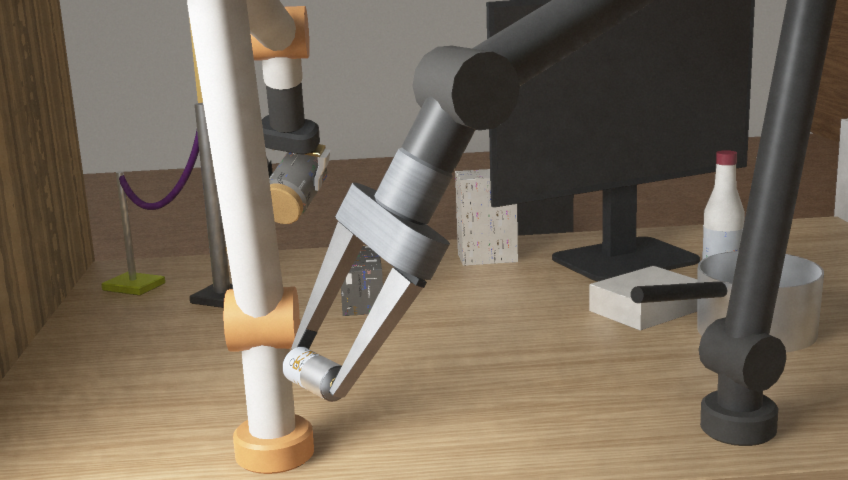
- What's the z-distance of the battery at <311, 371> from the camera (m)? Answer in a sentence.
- The distance from the camera to the battery at <311, 371> is 0.90 meters.
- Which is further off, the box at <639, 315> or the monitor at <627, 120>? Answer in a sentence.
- Between the box at <639, 315> and the monitor at <627, 120>, the greater distance from the camera belongs to the monitor.
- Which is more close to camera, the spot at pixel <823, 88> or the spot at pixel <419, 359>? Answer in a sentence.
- Of the spot at pixel <823, 88> and the spot at pixel <419, 359>, the shallower in depth is the spot at pixel <419, 359>.
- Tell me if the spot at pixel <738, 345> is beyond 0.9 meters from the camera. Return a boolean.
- True
